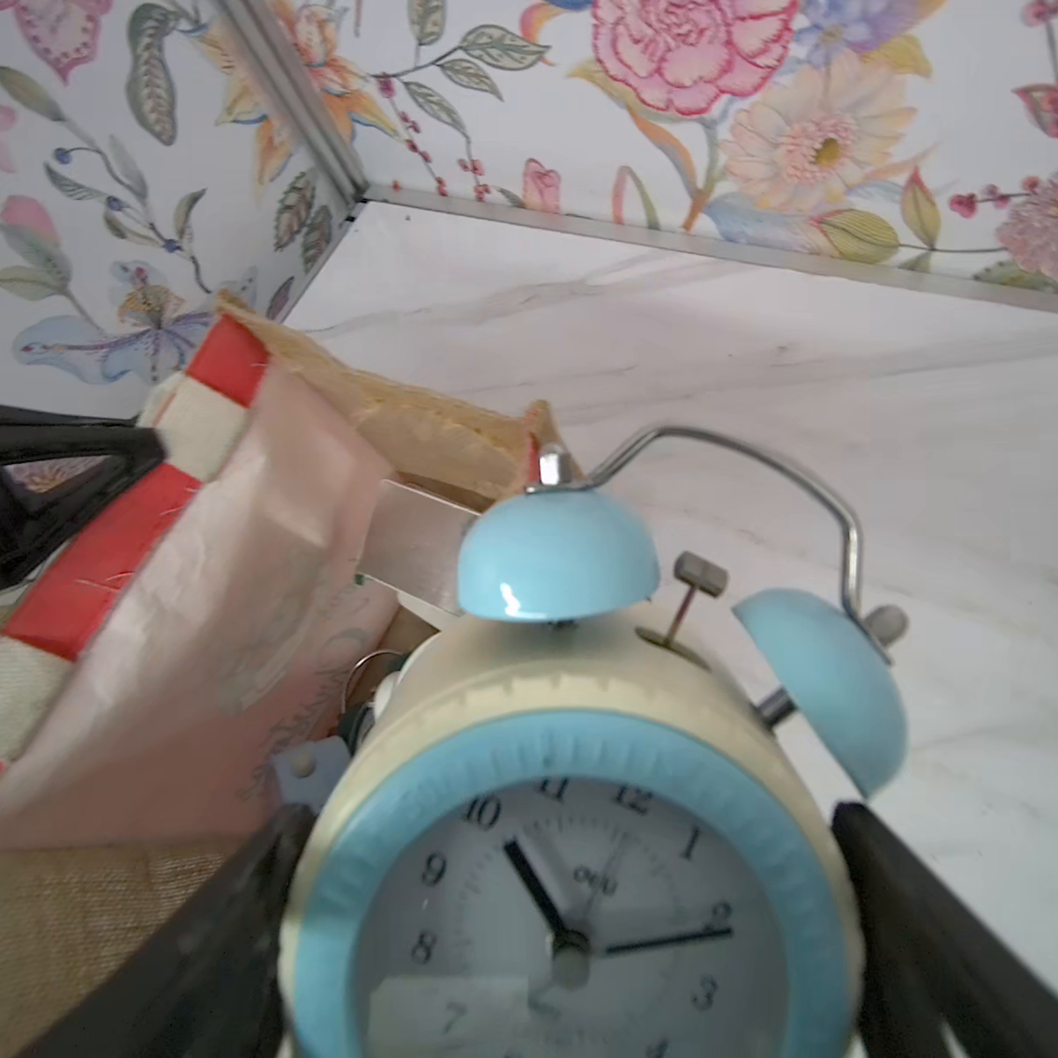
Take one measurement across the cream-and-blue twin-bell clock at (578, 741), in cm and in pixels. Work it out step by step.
Physical span: about 8.0 cm
Endpoints: (360, 741), (906, 741)
Span in the image = 906 - 360 = 546 px
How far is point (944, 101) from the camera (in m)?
0.395
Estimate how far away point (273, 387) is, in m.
0.290
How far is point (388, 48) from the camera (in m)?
0.562
